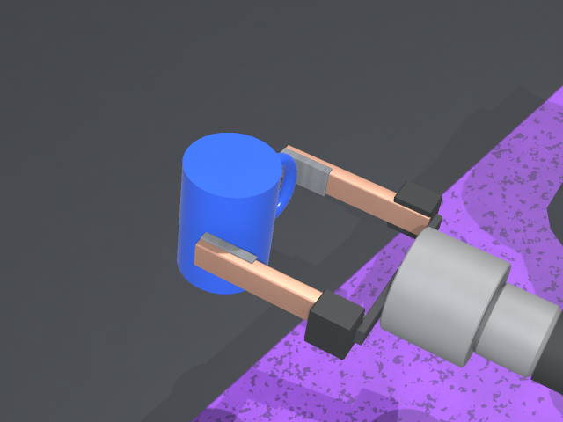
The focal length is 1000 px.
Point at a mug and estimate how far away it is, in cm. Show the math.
Position in the image: (230, 200)
Edge pixels: (180, 197), (273, 228)
Size in pixels = sqrt((273 - 180)**2 + (228 - 197)**2) = 98 px
Real size ~ 6.6 cm
Depth = focal length * real size / size in pixels = 1000 * 6.6 / 98 = 67.3 cm
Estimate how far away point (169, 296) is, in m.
1.669
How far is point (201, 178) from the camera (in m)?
0.638
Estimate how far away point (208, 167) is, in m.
0.646
